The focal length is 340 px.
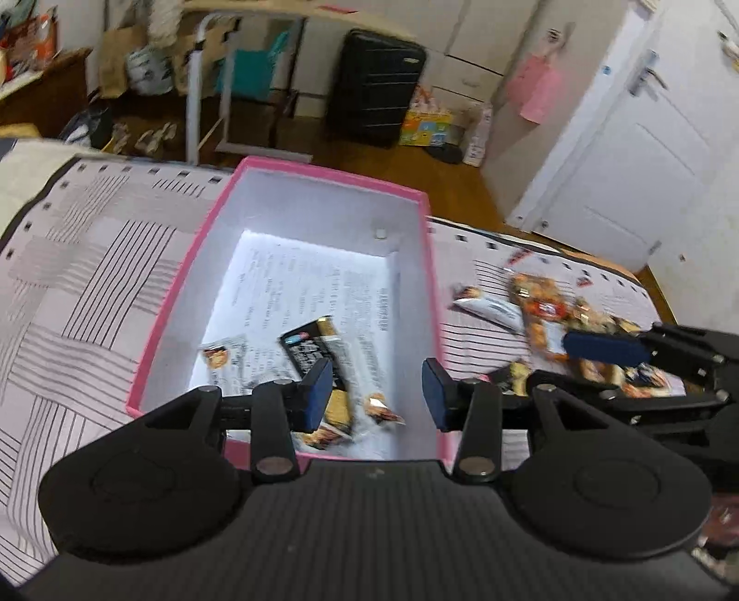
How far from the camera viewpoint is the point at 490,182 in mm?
1614

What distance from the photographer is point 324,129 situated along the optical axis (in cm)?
153.0

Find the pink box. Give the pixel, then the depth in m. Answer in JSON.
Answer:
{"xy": [429, 296], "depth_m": 0.294}

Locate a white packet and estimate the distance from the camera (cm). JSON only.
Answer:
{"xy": [489, 307], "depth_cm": 40.8}

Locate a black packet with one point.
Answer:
(309,351)

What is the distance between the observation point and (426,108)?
5.036 ft

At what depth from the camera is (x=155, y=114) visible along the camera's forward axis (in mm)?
1211

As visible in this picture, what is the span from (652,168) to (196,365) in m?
1.76

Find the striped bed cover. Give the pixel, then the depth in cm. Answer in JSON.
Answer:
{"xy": [93, 277], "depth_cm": 29.8}

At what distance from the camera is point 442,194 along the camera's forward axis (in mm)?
1450

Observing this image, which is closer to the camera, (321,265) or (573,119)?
(321,265)

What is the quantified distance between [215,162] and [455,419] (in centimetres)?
130.9

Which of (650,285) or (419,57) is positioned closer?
(419,57)

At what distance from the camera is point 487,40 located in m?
1.31

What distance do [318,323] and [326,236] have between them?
12.8cm

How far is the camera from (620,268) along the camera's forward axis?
65.6 centimetres

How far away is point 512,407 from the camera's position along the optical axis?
0.09 metres

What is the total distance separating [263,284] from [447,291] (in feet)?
0.75

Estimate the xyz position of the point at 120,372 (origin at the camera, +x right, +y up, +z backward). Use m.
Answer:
(-0.236, -0.080, -0.250)

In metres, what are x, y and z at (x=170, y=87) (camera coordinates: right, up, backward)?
(-0.881, 0.865, -1.120)
